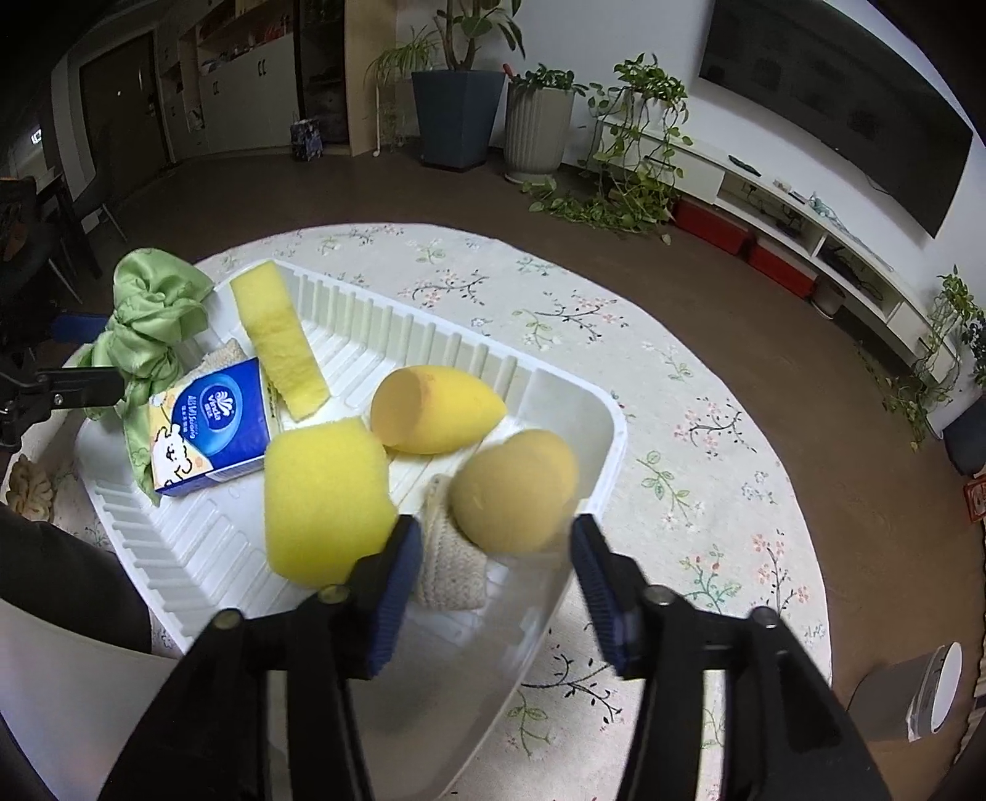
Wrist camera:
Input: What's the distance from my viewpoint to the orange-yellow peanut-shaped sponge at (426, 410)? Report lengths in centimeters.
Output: 15.1
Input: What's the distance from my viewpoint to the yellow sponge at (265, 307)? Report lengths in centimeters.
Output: 13.9
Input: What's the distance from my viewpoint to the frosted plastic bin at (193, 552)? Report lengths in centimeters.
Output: 13.5
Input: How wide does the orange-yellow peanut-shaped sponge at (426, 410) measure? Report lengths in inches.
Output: 1.5
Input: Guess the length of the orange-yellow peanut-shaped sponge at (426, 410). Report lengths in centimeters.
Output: 6.2
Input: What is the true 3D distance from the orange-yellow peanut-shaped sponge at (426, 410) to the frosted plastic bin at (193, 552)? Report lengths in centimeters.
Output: 14.0
